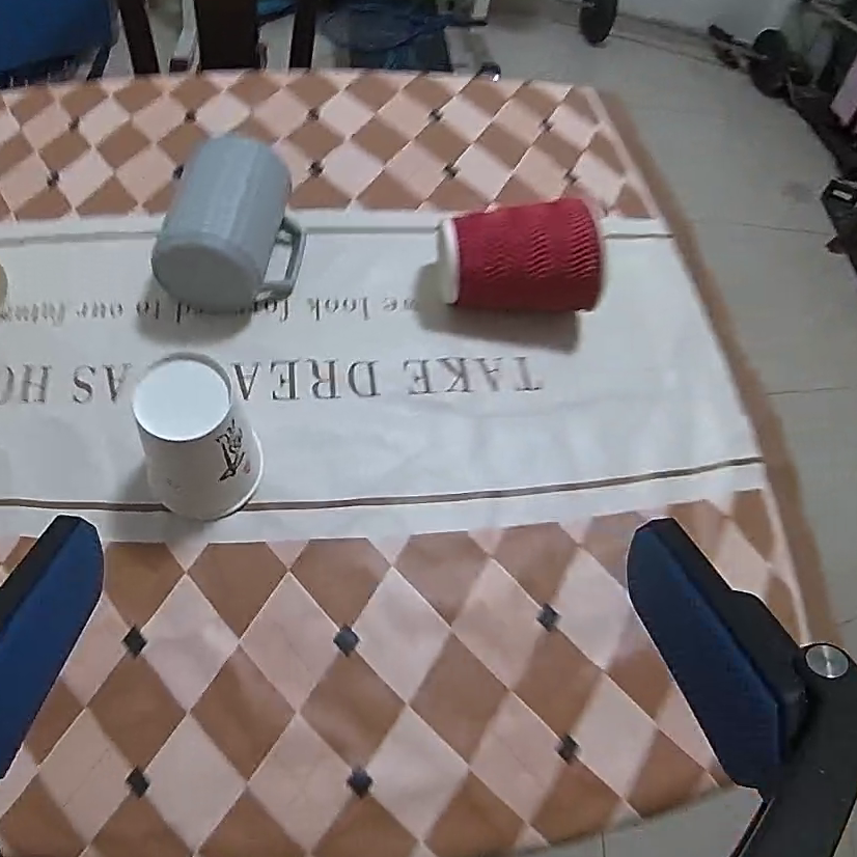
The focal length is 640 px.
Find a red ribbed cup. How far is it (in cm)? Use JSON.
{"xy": [522, 256], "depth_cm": 40.9}
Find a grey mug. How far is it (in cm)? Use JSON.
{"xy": [226, 233], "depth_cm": 38.4}
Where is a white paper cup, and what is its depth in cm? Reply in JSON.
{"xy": [198, 438], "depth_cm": 29.4}
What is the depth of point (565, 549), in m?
0.358
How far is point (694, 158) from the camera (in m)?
1.820
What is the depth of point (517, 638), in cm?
32.5
